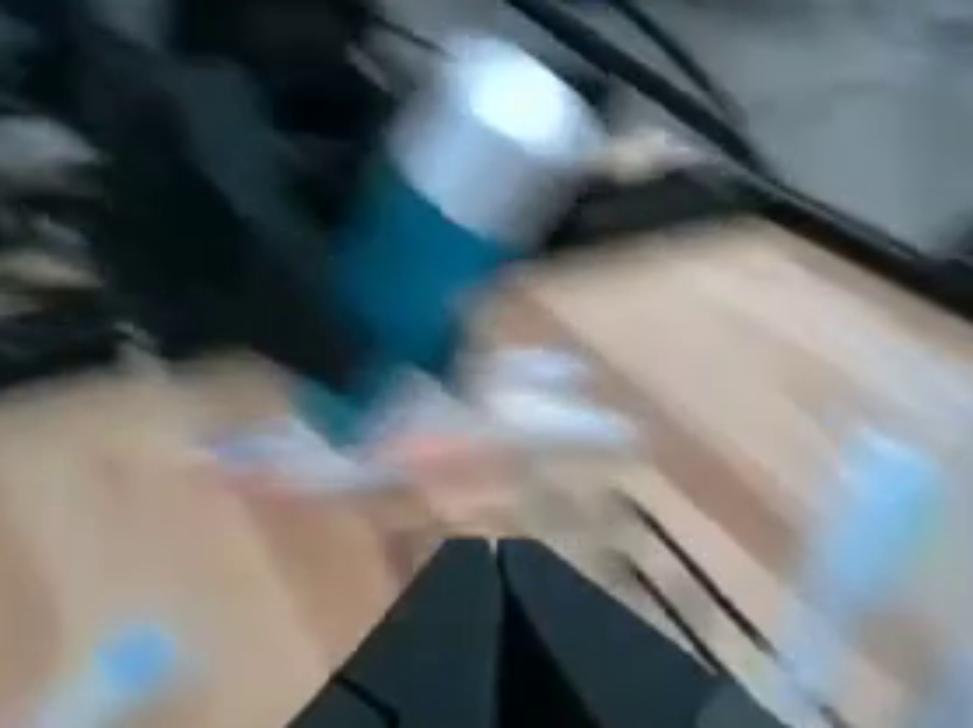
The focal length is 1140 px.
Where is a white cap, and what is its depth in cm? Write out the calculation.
Pixel: (498, 134)
Edges: (445, 214), (544, 66)
Size in pixels = √((544 − 445)² + (214 − 66)²) = 178 px
Actual size ≈ 2.9 cm
Depth = focal length × actual size / size in pixels = 1140 × 2.9 / 178 = 18.6 cm
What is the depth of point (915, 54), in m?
3.99
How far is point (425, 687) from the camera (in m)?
0.07
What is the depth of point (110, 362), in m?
0.63
